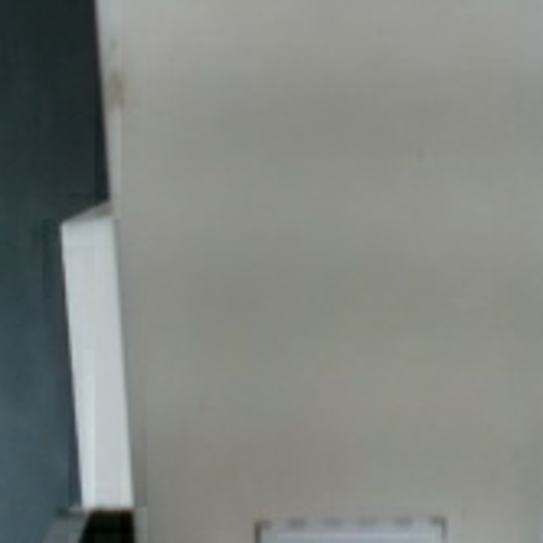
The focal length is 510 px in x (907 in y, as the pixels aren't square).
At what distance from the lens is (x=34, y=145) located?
0.26m

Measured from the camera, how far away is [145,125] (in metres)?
0.07

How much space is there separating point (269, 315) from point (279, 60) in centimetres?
2.0

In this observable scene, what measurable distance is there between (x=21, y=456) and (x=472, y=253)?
0.866 feet

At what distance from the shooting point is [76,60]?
25.6cm

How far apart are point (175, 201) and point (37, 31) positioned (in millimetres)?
218

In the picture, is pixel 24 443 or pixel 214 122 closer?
pixel 214 122

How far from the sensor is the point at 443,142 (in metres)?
0.07

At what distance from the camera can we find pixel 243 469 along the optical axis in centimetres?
7.6

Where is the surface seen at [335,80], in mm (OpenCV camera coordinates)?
(9, -14, 69)

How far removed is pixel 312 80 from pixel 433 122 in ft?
0.06

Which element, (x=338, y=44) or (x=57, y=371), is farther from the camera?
(x=57, y=371)

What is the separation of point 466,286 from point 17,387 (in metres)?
0.26

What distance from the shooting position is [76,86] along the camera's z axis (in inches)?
10.12

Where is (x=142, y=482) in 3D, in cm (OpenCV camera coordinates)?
(-1.9, 1.7, 7.7)

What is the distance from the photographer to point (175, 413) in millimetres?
76

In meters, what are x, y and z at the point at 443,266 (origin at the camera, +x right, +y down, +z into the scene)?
(0.024, 0.000, 0.071)

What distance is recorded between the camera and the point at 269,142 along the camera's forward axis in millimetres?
70

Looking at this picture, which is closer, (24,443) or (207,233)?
(207,233)

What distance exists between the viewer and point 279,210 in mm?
71

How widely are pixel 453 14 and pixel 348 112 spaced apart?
0.051ft
